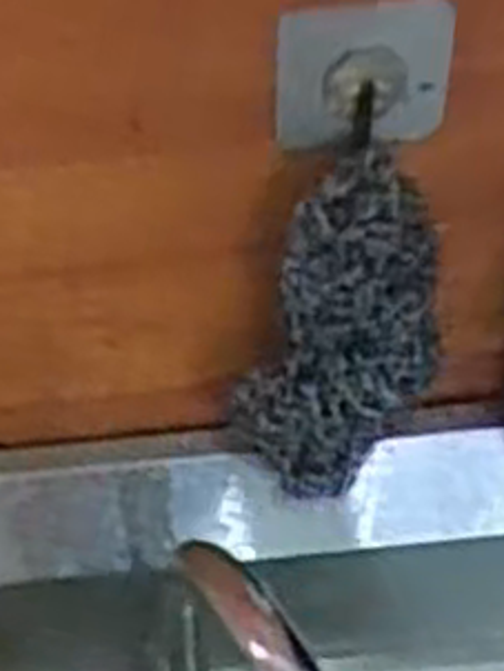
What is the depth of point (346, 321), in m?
0.554
